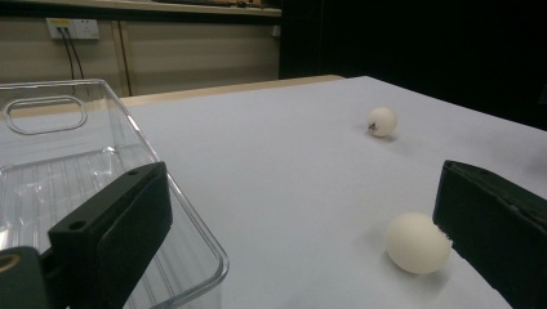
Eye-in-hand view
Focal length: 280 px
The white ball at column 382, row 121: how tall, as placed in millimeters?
37 millimetres
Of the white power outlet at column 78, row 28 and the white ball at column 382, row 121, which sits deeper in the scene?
the white power outlet
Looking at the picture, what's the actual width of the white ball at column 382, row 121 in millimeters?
36 millimetres
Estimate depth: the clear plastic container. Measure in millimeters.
269 millimetres
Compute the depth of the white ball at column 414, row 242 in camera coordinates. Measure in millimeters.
175 millimetres
